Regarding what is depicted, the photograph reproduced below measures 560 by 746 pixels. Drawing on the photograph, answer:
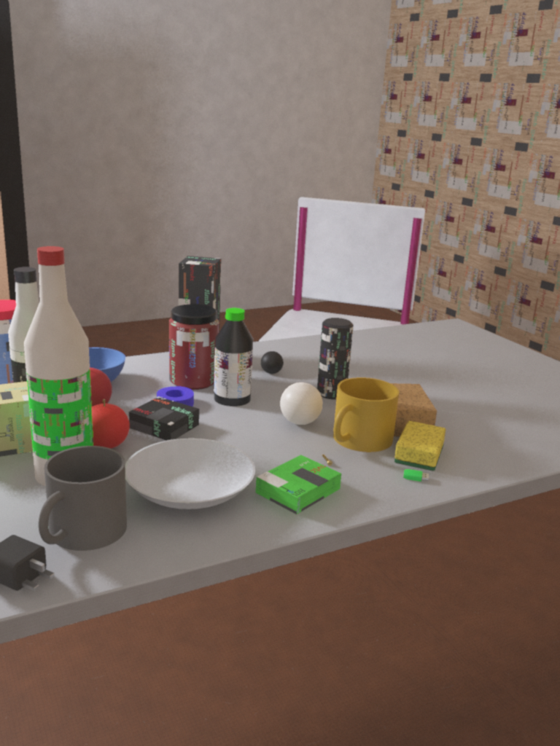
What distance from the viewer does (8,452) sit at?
97.4 cm

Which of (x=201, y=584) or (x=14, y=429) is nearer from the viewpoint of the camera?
(x=201, y=584)

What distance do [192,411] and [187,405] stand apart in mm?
25

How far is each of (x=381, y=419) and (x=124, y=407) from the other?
41.7cm

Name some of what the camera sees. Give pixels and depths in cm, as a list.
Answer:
- plug (415, 475): 96.7 cm

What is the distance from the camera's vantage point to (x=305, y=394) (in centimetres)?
108.3

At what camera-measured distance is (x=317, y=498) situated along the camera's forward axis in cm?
90.2

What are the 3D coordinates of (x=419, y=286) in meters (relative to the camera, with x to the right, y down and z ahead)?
(0.790, -0.489, 3.992)

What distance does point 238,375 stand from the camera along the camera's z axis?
3.775 ft

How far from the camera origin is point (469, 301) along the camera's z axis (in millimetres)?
3670

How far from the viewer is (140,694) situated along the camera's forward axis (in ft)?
4.767

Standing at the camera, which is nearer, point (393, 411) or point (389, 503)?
point (389, 503)

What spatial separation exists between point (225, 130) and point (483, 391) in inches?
109.38

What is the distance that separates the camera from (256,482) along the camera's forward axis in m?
0.912

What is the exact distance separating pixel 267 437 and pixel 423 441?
23.1 cm

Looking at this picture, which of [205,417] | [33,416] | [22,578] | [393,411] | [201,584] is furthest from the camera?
[205,417]

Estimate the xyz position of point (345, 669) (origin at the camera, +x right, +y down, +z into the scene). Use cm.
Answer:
(14.3, 65.1, 154.9)

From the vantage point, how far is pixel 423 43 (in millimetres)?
3705
